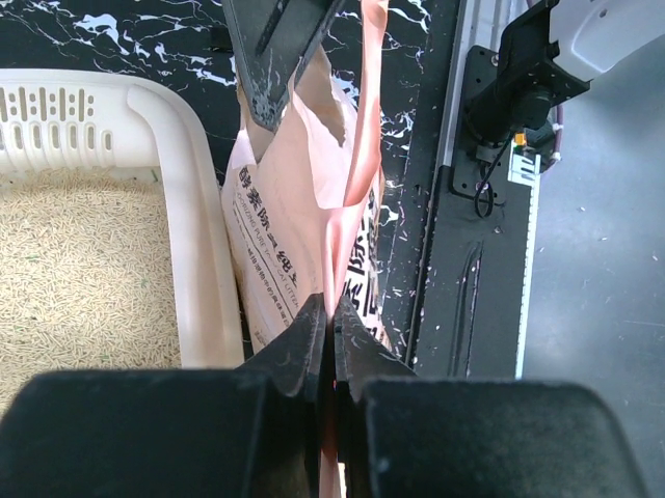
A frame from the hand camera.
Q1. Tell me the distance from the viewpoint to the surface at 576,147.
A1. 52.0 centimetres

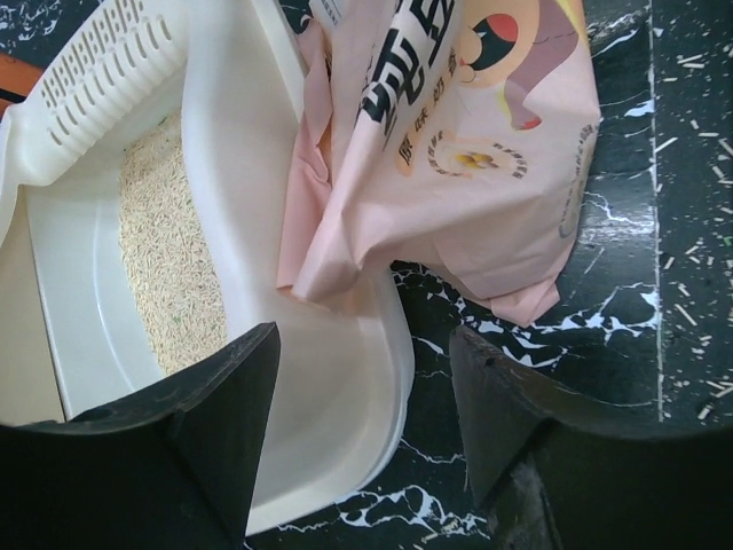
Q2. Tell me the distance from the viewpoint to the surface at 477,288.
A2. 22.8 centimetres

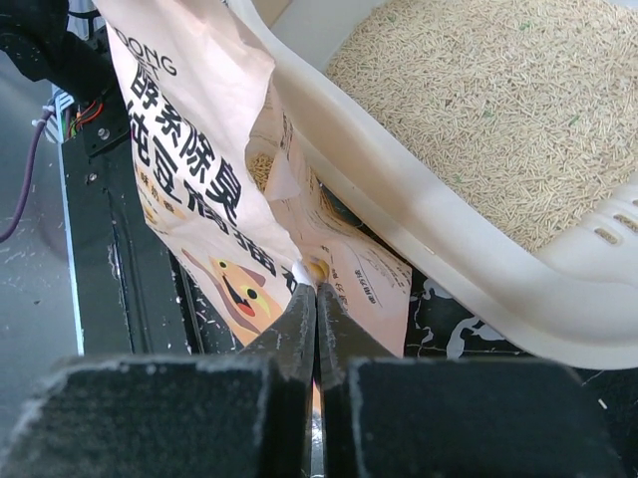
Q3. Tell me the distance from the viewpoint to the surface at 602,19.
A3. 30.3 centimetres

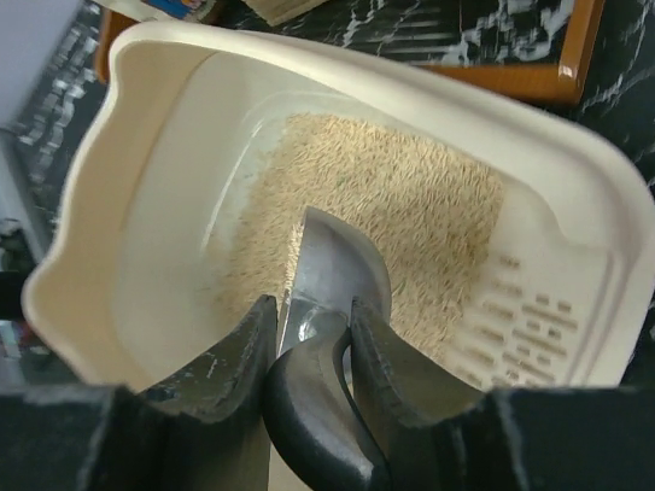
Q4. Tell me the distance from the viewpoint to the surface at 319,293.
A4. 15.4 centimetres

